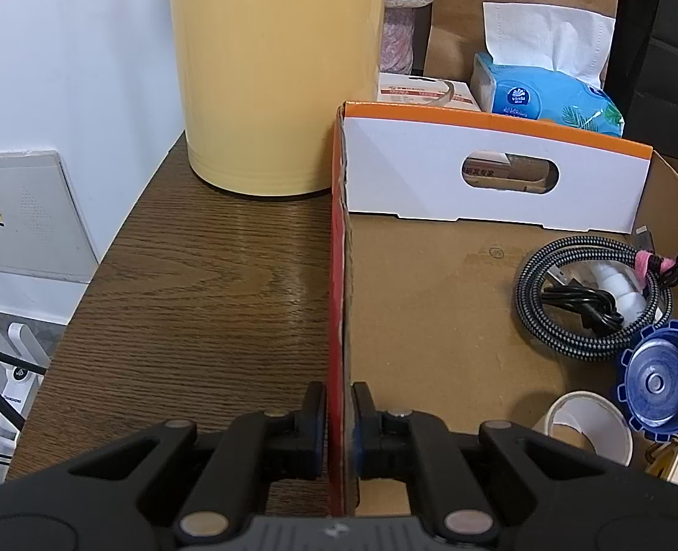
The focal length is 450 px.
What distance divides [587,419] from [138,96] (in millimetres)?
643

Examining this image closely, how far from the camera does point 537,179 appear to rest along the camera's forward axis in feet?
0.912

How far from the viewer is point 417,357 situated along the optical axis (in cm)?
21.4

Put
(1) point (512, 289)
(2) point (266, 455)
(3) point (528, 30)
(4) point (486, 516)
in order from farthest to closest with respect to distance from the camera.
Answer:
(3) point (528, 30)
(1) point (512, 289)
(2) point (266, 455)
(4) point (486, 516)

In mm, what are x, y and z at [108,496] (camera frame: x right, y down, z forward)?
(-38, 36, 60)

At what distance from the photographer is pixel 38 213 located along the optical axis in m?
0.720

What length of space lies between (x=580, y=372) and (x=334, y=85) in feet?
0.699

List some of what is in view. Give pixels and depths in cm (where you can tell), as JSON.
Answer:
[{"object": "open cardboard box", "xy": [432, 301], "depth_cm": 23.9}, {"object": "white roll", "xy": [592, 422], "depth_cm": 16.8}, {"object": "coiled braided cable", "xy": [531, 318]}, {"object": "yellow thermos", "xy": [275, 46], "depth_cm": 22.4}, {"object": "blue toothed cap", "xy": [665, 386], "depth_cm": 16.2}]

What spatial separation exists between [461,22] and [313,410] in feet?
1.463

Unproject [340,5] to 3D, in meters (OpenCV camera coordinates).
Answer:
(0.001, -0.149, 0.219)

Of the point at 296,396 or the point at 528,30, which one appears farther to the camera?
the point at 528,30

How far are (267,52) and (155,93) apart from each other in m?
0.421

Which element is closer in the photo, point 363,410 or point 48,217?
point 363,410

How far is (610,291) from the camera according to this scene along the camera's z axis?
8.32 inches

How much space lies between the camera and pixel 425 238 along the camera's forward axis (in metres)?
0.271

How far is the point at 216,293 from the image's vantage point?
0.239m

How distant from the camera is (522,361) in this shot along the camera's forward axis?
0.214 metres

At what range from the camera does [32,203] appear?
27.66 inches
